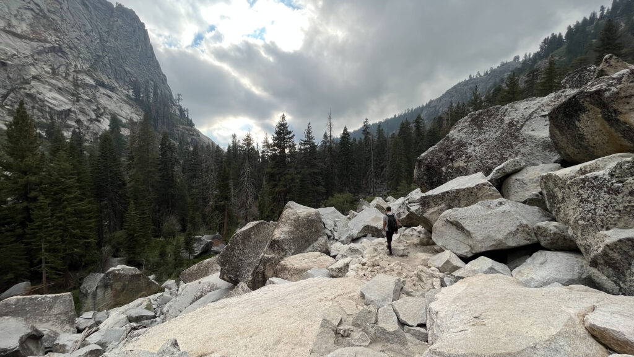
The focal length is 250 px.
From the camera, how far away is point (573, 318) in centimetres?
322

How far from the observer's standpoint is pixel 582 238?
5.20m

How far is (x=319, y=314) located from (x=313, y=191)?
34.3 meters

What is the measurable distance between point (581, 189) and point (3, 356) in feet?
59.5

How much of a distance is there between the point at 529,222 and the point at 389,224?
377cm

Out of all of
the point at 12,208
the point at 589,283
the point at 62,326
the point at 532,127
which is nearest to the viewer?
the point at 589,283

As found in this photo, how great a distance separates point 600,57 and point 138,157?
241ft

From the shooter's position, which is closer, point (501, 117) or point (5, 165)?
point (501, 117)

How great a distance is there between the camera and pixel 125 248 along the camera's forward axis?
102ft

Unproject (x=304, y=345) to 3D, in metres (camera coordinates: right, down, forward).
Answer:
(-0.21, 2.85, 4.32)

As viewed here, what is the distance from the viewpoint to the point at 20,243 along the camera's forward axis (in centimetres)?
2236

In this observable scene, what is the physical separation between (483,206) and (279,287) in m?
6.53

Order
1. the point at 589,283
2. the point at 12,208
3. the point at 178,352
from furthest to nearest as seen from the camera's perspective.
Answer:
the point at 12,208 → the point at 589,283 → the point at 178,352

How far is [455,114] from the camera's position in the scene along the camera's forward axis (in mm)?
56062

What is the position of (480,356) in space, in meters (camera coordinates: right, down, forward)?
(1.81, 1.98, 2.81)

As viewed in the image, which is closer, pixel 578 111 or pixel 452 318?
pixel 452 318

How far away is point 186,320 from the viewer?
6.40 m

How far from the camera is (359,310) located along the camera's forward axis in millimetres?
5109

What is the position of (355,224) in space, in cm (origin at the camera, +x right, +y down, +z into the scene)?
(218, 264, 1446)

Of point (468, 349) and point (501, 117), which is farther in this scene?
point (501, 117)

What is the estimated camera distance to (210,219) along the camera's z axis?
43.4 m

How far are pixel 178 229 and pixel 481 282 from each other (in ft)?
161

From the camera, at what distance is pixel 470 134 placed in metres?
11.9
